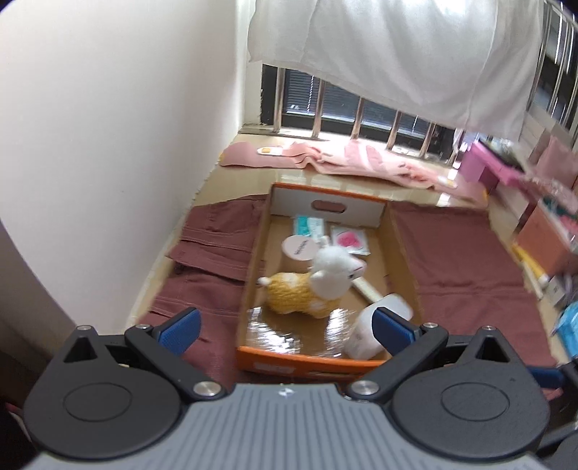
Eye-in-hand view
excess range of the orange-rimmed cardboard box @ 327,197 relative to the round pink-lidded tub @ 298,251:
109 mm
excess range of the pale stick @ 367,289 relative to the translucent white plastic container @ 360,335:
109 mm
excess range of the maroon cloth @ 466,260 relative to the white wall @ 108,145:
243 mm
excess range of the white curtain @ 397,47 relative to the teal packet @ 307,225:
82 mm
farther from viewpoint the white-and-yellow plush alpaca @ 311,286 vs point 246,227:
point 246,227
